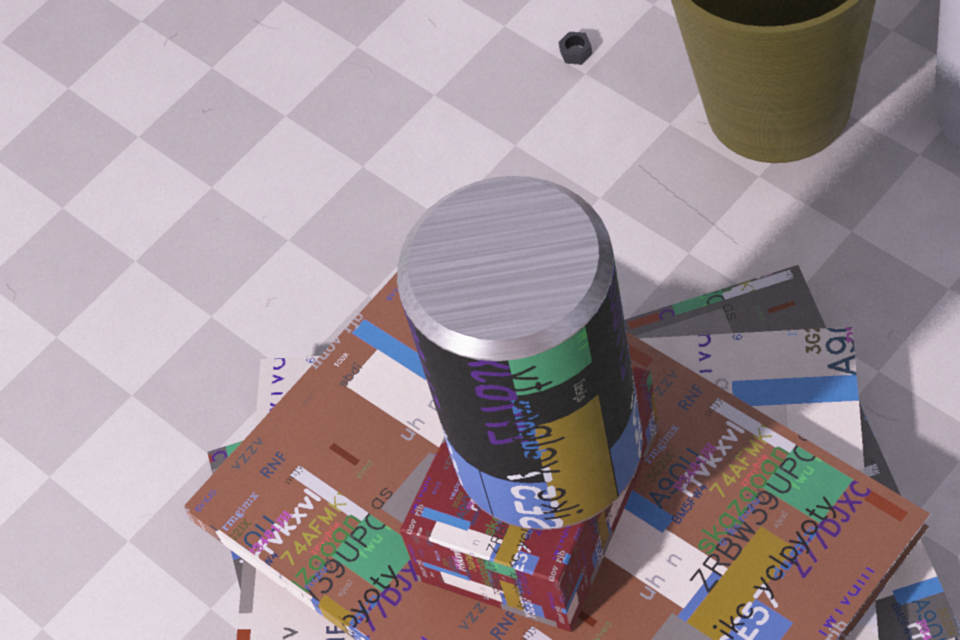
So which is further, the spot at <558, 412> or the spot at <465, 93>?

spot at <465, 93>

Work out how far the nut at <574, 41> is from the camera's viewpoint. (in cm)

94.0

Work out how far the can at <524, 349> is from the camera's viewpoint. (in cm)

62.9

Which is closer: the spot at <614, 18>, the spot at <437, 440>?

spot at <437, 440>

